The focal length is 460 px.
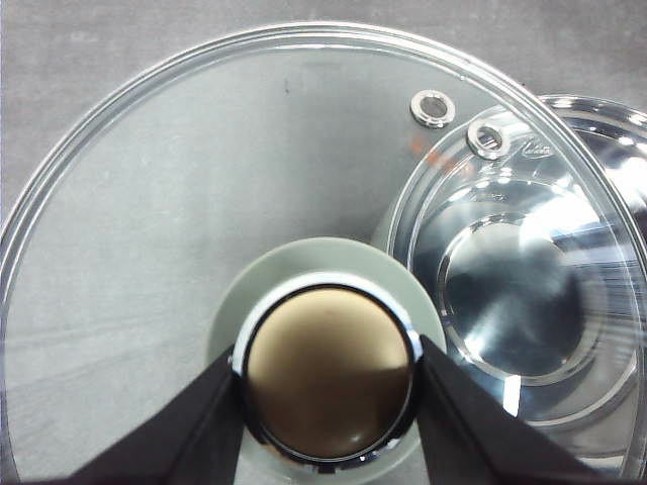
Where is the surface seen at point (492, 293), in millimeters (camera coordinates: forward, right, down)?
(395, 134, 44)

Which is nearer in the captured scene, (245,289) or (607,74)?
(245,289)

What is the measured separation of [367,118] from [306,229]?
0.418 feet

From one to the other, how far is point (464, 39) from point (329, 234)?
0.829 feet

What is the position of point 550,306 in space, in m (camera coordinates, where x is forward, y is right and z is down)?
(0.384, 0.178, 0.054)

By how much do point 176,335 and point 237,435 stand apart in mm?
326

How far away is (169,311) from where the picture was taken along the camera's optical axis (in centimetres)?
40.7

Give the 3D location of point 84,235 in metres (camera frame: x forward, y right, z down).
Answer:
(0.423, -0.231, -0.005)

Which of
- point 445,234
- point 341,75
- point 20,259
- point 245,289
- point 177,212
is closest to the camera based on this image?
point 245,289

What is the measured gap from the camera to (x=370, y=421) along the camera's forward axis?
102mm

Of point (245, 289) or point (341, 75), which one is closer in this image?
point (245, 289)

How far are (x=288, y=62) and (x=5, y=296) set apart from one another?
378mm

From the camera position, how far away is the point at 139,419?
38.7 cm

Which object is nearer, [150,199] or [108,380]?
[108,380]

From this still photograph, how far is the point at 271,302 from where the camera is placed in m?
0.107

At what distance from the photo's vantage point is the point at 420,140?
0.446 meters

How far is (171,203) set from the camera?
43.2 cm

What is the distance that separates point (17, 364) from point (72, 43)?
321mm

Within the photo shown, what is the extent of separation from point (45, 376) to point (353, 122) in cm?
35.7

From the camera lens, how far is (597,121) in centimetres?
31.0

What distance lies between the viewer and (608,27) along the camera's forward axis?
1.588 feet

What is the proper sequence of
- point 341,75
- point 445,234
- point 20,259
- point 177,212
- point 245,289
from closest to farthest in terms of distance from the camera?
point 245,289, point 20,259, point 445,234, point 177,212, point 341,75

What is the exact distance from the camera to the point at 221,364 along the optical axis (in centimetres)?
10.8
